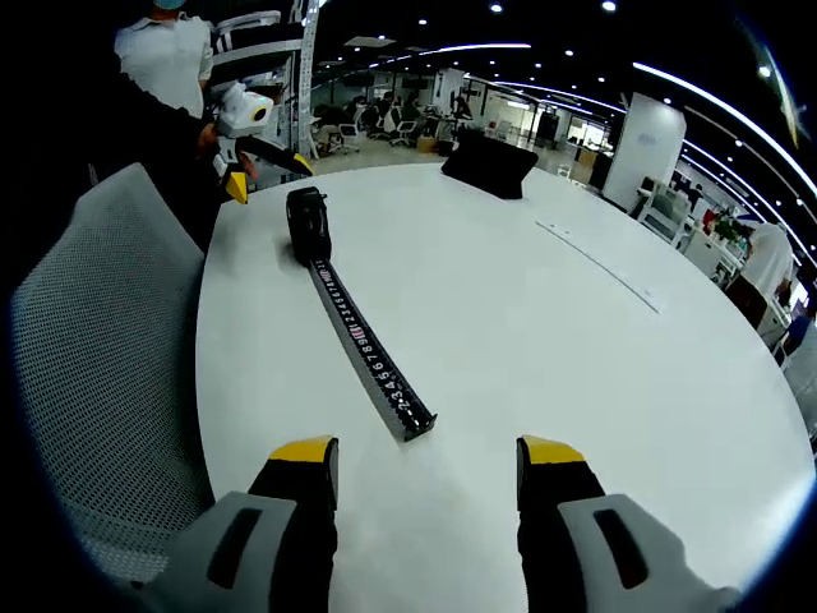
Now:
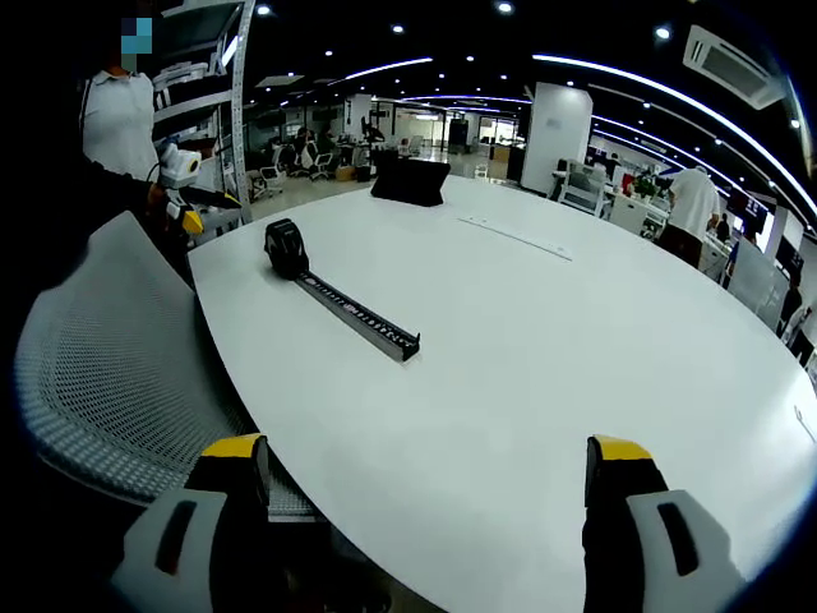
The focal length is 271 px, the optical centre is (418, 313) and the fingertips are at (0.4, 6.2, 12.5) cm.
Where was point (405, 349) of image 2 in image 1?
[411, 427]
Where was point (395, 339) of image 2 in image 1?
[401, 406]
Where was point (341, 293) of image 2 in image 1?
[354, 305]
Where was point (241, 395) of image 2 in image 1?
[199, 416]
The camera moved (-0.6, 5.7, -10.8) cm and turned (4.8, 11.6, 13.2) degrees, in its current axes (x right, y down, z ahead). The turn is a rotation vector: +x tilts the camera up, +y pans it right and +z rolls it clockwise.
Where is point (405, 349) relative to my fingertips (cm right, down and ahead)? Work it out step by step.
Same point in image 1: (411, 427)
Lens distortion: small
With the camera's turn undone = (411, 427) rotated by (-4.8, -11.6, -13.2) degrees = (385, 462)
Disparity in y = 462 - 349 = 113 px
Pixels from centre = 462 - 313 = 149 px
Depth = (focal length · move down - pixels from centre · move ahead) / disparity = (271 · 5.7 - 149 · (-10.8)) / 113 = (1544.7 - (-1609.2)) / 113 = 3153.9 / 113 = 27.9 cm
Right of the camera = (x - centre x) · depth / focal length = (405 - 418) · 27.9 / 271 = -1.3 cm
Down from the camera = (y - centre y) · depth / focal length = (349 - 313) · 27.9 / 271 = 3.7 cm
Offset = (right, down, depth) - fingertips = (-1.3, 3.7, 27.9) - (0.4, 6.2, 12.5) = (-1.7, -2.5, 15.4) cm
Would the fingertips close on that exact spot? no
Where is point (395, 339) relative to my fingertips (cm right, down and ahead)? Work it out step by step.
Same point in image 1: (401, 406)
Lens distortion: small
With the camera's turn undone = (401, 406) rotated by (-4.8, -11.6, -13.2) degrees = (370, 443)
Disparity in y = 443 - 339 = 104 px
Pixels from centre = 443 - 313 = 130 px
Depth = (focal length · move down - pixels from centre · move ahead) / disparity = (271 · 5.7 - 130 · (-10.8)) / 104 = (1544.7 - (-1404)) / 104 = 2948.7 / 104 = 28.4 cm
Right of the camera = (x - centre x) · depth / focal length = (395 - 418) · 28.4 / 271 = -2.4 cm
Down from the camera = (y - centre y) · depth / focal length = (339 - 313) · 28.4 / 271 = 2.7 cm
Offset = (right, down, depth) - fingertips = (-2.4, 2.7, 28.4) - (0.4, 6.2, 12.5) = (-2.8, -3.5, 15.9) cm
Would the fingertips close on that exact spot? no
